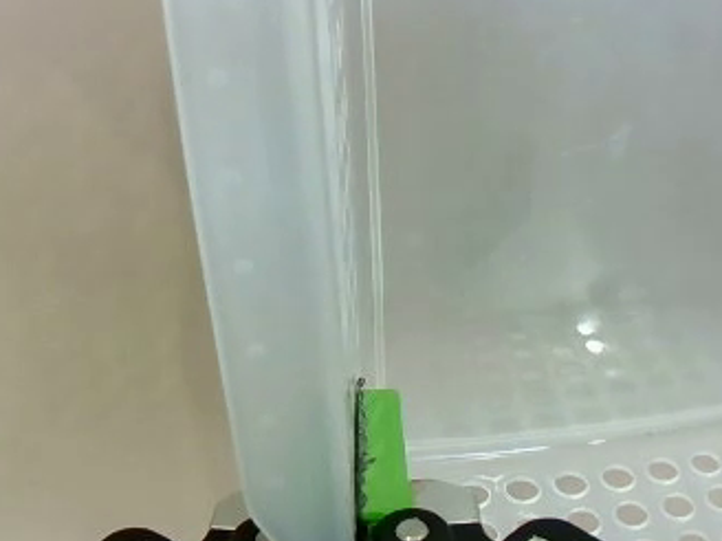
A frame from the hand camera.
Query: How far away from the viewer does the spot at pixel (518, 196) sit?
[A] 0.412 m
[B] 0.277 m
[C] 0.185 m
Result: [C] 0.185 m
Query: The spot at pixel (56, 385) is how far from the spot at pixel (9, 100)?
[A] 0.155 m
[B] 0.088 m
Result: [B] 0.088 m
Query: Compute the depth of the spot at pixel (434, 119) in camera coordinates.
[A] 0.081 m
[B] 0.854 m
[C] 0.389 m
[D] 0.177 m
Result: [D] 0.177 m
